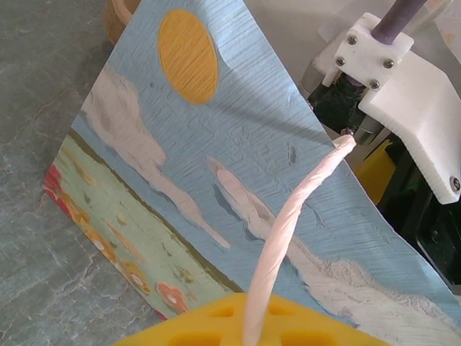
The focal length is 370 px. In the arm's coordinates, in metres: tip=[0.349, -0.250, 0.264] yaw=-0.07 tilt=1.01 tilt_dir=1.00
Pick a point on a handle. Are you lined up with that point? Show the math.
Handle: at (287, 229)
Where the gripper would land if it went straight down: (58, 319)
Gap right in the image ~ -0.008 m, after correcting for the viewing angle (in raw pixels, the point is right of the landing spot)
Gap up in the image ~ 0.014 m
Image right, in the arm's axes = (cos(yaw), sin(yaw)) = (cos(-0.07), sin(-0.07)) = (0.998, -0.070)
Image up, in the arm's axes = (-sin(yaw), cos(yaw)) = (0.070, 0.998)
Move = gap right * image right + gap up * image up = -0.008 * (0.998, -0.070) + 0.014 * (0.070, 0.998) = (-0.007, 0.015) m
New position = tip + move = (0.349, -0.250) + (-0.007, 0.015) = (0.342, -0.235) m
Length of the move = sqrt((-0.007)**2 + 0.015**2) = 0.017 m
Lined up (within 0.02 m)? 0.017 < 0.02, so yes
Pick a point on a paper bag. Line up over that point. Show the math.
Paper bag: at (184, 154)
Where the gripper would land if it went straight down: (58, 319)
Gap right in the image ~ 0.001 m
Gap up in the image ~ 0.061 m
Image right, in the arm's axes = (cos(yaw), sin(yaw)) = (cos(-0.07), sin(-0.07)) = (0.998, -0.070)
Image up, in the arm's axes = (-sin(yaw), cos(yaw)) = (0.070, 0.998)
Move = gap right * image right + gap up * image up = 0.001 * (0.998, -0.070) + 0.061 * (0.070, 0.998) = (0.005, 0.061) m
New position = tip + move = (0.349, -0.250) + (0.005, 0.061) = (0.354, -0.189) m
Length of the move = sqrt(0.005**2 + 0.061**2) = 0.061 m
Lined up to begin with (within 0.02 m)? 0.061 >= 0.02, so no
